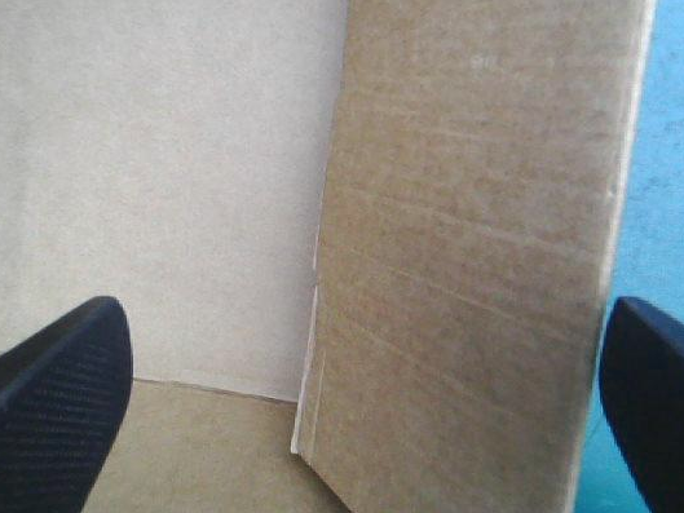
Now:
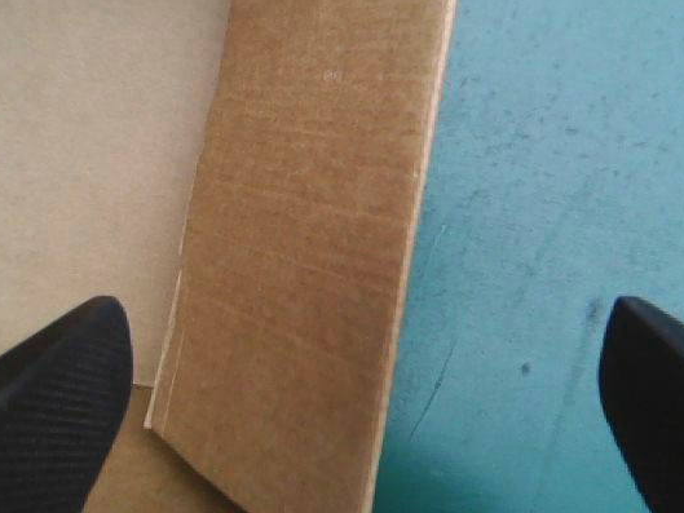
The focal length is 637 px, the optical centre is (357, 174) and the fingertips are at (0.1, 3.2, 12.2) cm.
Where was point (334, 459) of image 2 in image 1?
out of view
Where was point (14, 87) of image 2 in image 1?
[122, 88]
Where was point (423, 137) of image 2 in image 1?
[620, 143]
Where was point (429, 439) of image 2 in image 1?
[597, 466]
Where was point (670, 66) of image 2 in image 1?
out of view
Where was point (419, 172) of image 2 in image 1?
[615, 190]
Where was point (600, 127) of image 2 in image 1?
out of view
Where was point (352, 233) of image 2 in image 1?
[521, 264]
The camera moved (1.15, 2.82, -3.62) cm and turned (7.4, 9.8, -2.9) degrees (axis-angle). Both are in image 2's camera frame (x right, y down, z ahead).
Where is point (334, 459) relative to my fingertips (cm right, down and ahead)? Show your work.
Match in image 1: out of view, so can't triangulate
Depth: about 15.2 cm
Right of the camera = (x - centre x) * depth / focal length = (334 - 357) * 15.2 / 637 = -0.5 cm
Down from the camera = (y - centre y) * depth / focal length = (459 - 174) * 15.2 / 637 = 6.8 cm
Offset = (right, down, depth) - fingertips = (-0.5, 6.8, 15.2) - (0.1, 3.2, 12.2) = (-0.6, 3.6, 3.0) cm
Would closing now pinch that exact spot? no
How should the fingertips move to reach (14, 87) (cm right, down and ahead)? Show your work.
Match in image 1: (122, 88)
Lens distortion: small
With the camera's turn undone = (122, 88) rotated by (-7.4, -9.8, 2.9) degrees = (-5, 152)
Disparity in y = 152 - 87 = 65 px
Pixels from centre = 152 - 174 = -22 px
Depth = (focal length * move down - pixels from centre * move ahead) / disparity = (637 * 2.82 - (-22) * (-3.62)) / 65 = (1796.34 - 79.64) / 65 = 1716.7 / 65 = 26.4 cm
Right of the camera: about -14.0 cm
Down from the camera: about -3.6 cm
Offset = (right, down, depth) - fingertips = (-14.0, -3.6, 26.4) - (0.1, 3.2, 12.2) = (-14.1, -6.8, 14.2) cm
Would closing now pinch that exact spot? no
